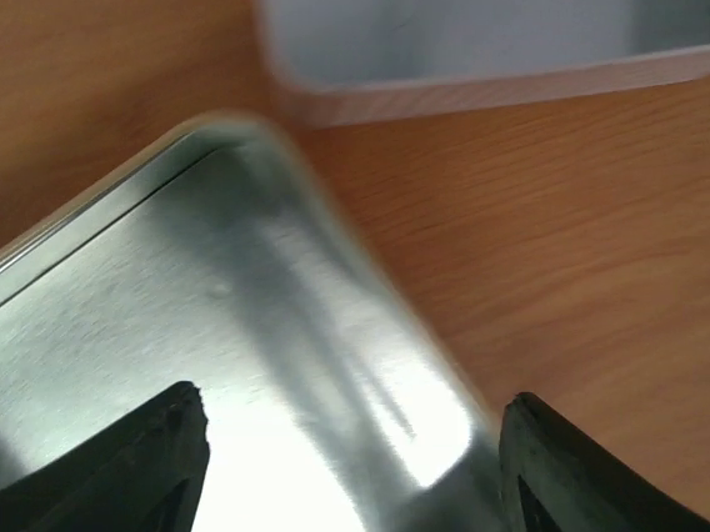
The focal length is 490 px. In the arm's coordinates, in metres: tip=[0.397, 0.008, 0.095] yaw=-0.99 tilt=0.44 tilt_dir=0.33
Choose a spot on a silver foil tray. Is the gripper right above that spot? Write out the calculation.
Silver foil tray: at (206, 269)
Where the gripper would land: (333, 319)
Offset right in the picture ≈ -0.045 m
Offset up in the picture ≈ 0.019 m
Picture right, in the arm's axes = (cos(yaw), sin(yaw)) = (cos(-0.99), sin(-0.99)) = (0.549, -0.836)
Picture up, in the arm's axes = (-sin(yaw), cos(yaw)) = (0.836, 0.549)
Move = offset right * picture right + offset up * picture up = -0.045 * (0.549, -0.836) + 0.019 * (0.836, 0.549) = (-0.009, 0.048) m
Goal = tip + move = (0.397, 0.008) + (-0.009, 0.048) = (0.388, 0.056) m
Distance to move = sqrt((-0.009)^2 + 0.048^2) = 0.049 m
Lined up (within 0.02 m)? 0.049 >= 0.02, so no
